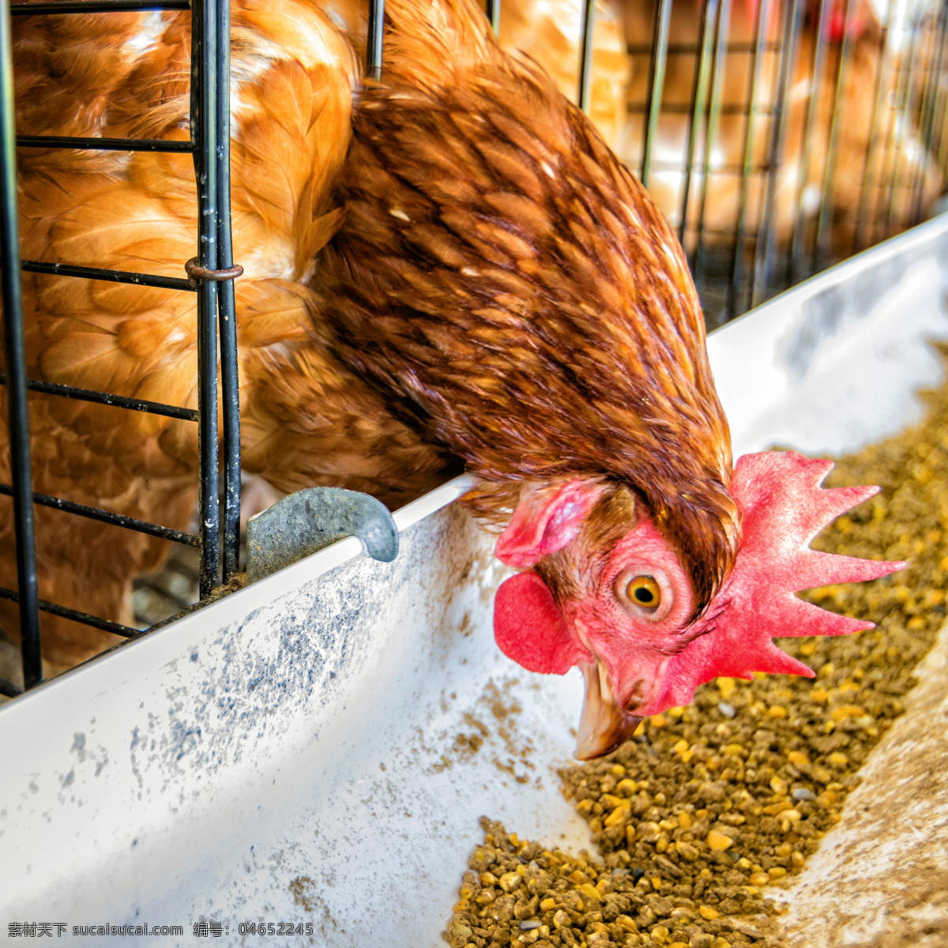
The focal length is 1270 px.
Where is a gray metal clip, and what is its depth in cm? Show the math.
Position in the image: (317, 529)
Opposite edges: (246, 540), (390, 516)
Size in pixels = sqrt((390 - 246)^2 + (540 - 516)^2) = 146 px
Physical size: about 3.7 cm
Depth = focal length * physical size / size in pixels = 1270 * 3.7 / 146 = 32.2 cm
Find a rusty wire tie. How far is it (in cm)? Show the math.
Position in the image: (209, 274)
Opposite edges: (185, 271), (242, 275)
Size in pixels = sqrt((242 - 185)^2 + (275 - 271)^2) = 57 px
Physical size: about 1.3 cm
Depth = focal length * physical size / size in pixels = 1270 * 1.3 / 57 = 29.0 cm
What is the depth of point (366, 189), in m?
0.35
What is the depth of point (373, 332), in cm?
35.2
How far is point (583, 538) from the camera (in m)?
0.36
